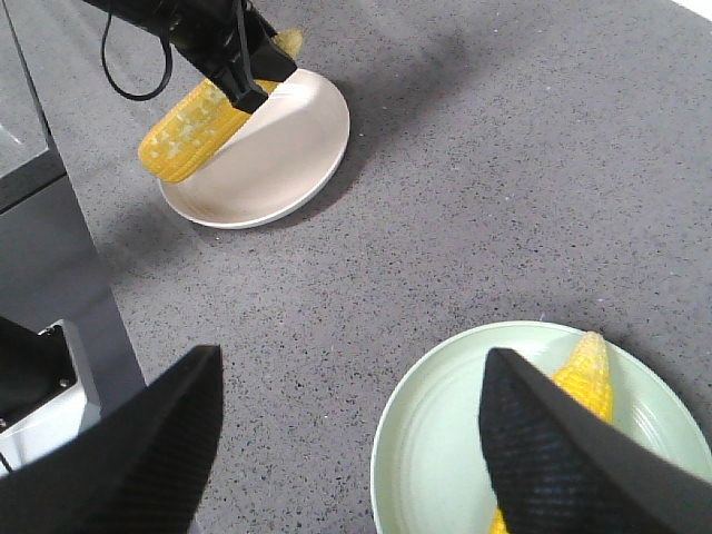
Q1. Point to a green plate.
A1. (445, 445)

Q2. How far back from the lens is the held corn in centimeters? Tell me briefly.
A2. Its depth is about 48.6 cm.

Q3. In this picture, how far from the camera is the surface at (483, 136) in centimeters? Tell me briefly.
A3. That's 48.2 cm.

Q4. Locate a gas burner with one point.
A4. I can't find the gas burner in this picture.

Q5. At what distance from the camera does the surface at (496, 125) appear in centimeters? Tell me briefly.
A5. 48.5 cm from the camera.

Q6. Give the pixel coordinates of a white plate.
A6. (289, 156)

